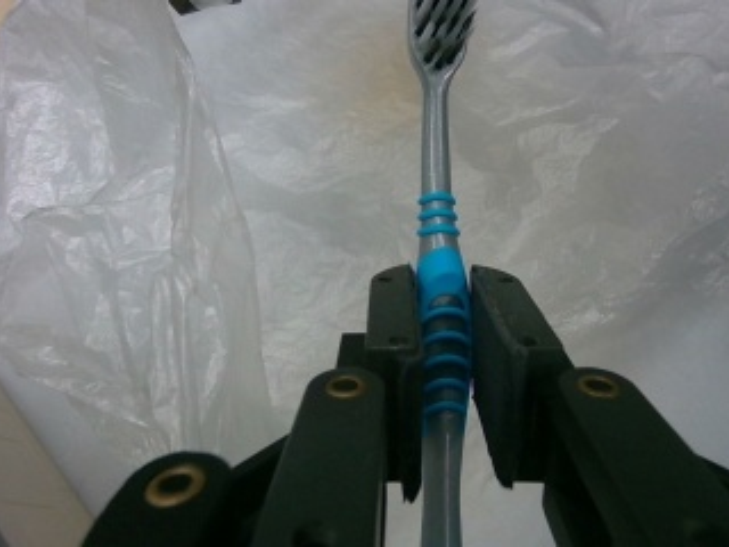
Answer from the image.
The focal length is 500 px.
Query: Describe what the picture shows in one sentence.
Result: A black gripper holds a grey and blue toothbrush upright in view, above a surface covered with crinkled translucent plastic.
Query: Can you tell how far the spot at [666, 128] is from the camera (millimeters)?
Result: 229
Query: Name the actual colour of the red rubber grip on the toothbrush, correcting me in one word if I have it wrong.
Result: Blue
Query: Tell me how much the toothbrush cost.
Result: I can't tell the toothbrush's price from the photo.
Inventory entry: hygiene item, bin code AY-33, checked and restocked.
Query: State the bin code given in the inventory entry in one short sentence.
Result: The bin code is AY-33.
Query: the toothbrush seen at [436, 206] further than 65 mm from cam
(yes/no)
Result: Yes.
